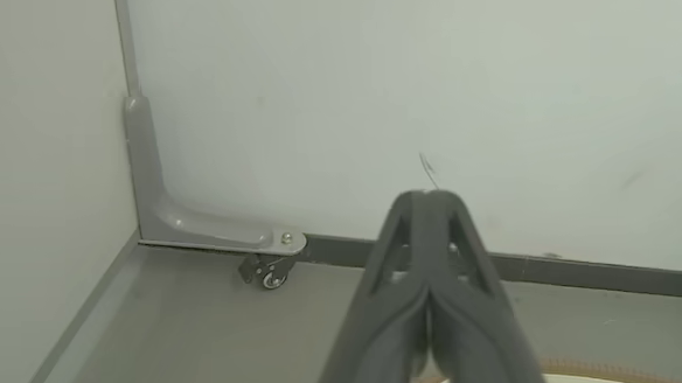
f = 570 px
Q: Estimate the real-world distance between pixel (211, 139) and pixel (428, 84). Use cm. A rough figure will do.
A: 27 cm
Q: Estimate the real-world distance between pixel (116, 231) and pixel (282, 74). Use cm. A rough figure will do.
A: 26 cm
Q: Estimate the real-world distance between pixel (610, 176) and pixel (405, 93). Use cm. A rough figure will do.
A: 28 cm
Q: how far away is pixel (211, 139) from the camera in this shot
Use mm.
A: 725 mm
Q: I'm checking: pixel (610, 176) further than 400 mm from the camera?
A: yep
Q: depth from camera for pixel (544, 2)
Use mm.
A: 566 mm
